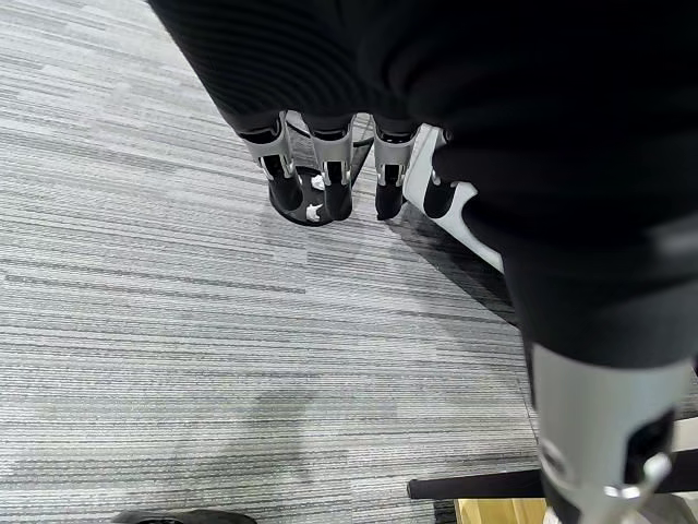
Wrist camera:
Prompt: I'd like to know the distance between the surface at 573,317 and the surface at 194,133. Round it.
Response: Roughly 78 centimetres.

Prompt: I'd like to know the distance between the surface at 169,216 and the surface at 155,27. Round it.
Response: Roughly 53 centimetres.

Prompt: I'd like to know the distance between the surface at 89,31 and the surface at 346,235. Round it.
Response: Roughly 71 centimetres.

Prompt: camera to the surface at 346,235 distance pls
Round it.
Response: Estimated at 68 centimetres.

Prompt: From the camera's point of view, which is nearer: the surface at 89,31 or the surface at 349,80?
Response: The surface at 349,80, I think.

Prompt: depth from camera for the surface at 155,27
Round it.
Response: 79 centimetres from the camera.

Prompt: Check whether the distance from the camera to the surface at 194,133 is below 100 centimetres.
Response: Yes

